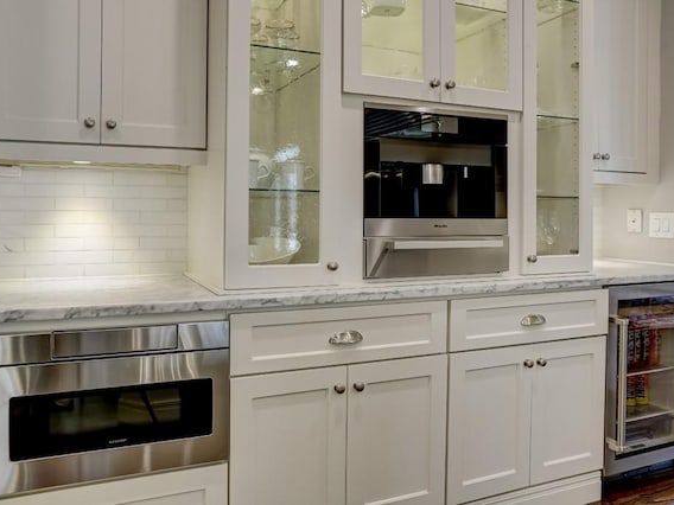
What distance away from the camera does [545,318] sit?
7.52 feet

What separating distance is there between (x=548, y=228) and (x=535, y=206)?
5.9 inches

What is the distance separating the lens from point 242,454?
5.99 ft

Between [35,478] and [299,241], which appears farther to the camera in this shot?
[299,241]

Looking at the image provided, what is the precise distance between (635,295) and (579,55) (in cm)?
103

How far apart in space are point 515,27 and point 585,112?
476 millimetres

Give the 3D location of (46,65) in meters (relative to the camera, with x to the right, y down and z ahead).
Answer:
(-0.91, -0.59, 1.87)

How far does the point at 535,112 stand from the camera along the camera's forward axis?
7.80 feet

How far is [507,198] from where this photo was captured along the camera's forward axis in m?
2.34

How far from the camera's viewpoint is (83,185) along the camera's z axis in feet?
7.28

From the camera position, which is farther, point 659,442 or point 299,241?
point 659,442

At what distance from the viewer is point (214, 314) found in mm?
1786

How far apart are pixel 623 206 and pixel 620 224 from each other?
97 millimetres

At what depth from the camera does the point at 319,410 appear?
1920 mm

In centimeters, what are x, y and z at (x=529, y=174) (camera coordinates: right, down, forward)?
(77, -31, 236)

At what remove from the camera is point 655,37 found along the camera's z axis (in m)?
2.94

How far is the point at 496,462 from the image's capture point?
2.23 meters

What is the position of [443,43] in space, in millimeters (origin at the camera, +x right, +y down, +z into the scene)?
(391, -770, 2184)

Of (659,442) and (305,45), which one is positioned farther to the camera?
(659,442)

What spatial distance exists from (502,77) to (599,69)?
0.78 m

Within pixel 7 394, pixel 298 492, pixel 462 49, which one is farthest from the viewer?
pixel 462 49

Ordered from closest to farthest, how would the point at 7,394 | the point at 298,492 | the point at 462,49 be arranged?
the point at 7,394, the point at 298,492, the point at 462,49

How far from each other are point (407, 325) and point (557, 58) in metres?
1.33
